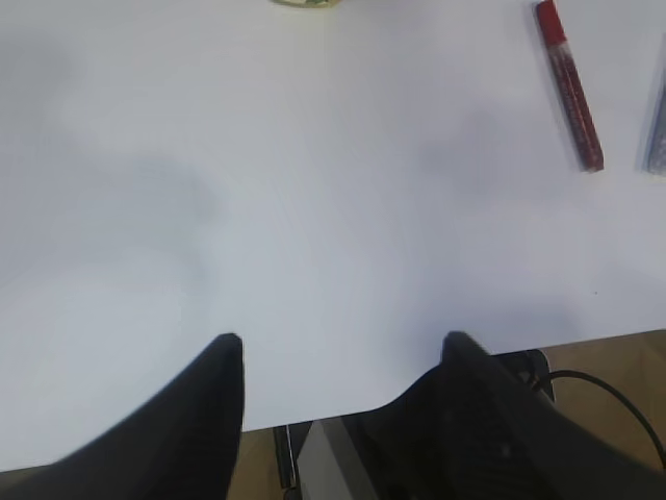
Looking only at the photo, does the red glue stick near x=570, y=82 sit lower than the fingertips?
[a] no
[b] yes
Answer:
a
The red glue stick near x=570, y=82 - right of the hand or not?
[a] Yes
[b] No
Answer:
a
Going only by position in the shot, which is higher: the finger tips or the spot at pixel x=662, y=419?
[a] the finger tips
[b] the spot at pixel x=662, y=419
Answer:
a
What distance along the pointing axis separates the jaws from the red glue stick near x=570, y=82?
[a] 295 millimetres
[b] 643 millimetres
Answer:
a
